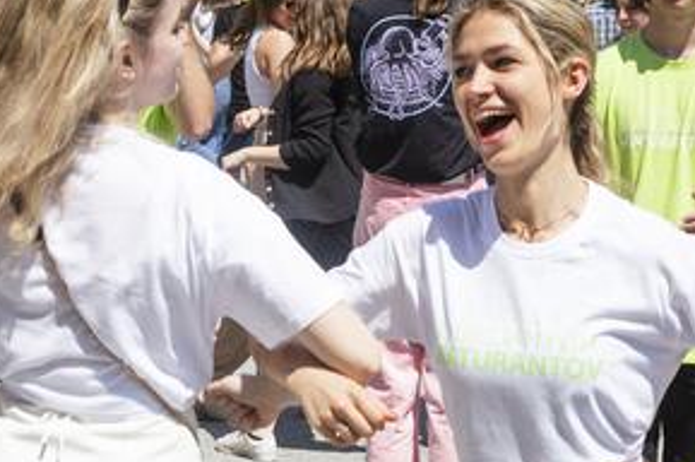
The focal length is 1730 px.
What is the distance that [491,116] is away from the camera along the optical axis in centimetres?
277

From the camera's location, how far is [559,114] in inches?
111

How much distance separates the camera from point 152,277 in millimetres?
2477

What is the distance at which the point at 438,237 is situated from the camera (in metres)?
2.82

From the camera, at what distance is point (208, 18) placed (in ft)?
40.8

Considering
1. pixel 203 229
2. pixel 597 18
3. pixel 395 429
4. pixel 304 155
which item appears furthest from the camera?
pixel 597 18

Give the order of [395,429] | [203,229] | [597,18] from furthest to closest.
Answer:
1. [597,18]
2. [395,429]
3. [203,229]

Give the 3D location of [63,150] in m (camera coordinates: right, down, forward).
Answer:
(-0.41, -0.12, 2.47)

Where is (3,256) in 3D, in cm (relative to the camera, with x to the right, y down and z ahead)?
(-50, 4, 251)

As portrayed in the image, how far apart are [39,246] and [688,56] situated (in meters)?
2.37

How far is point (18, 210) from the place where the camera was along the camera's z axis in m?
2.48

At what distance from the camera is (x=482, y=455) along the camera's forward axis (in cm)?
272

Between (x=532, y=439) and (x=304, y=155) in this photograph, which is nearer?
(x=532, y=439)

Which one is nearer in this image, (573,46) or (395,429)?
(573,46)

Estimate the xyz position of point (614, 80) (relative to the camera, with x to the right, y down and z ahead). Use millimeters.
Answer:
(684, -385, 4490)

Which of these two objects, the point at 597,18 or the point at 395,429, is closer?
the point at 395,429

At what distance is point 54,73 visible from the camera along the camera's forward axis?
248 centimetres

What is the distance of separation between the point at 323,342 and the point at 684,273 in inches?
23.5

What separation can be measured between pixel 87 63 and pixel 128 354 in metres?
0.42

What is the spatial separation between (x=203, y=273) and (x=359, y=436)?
0.33 meters

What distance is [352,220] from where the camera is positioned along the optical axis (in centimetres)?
676

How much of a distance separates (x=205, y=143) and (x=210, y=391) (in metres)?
6.05

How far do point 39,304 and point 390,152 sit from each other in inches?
128
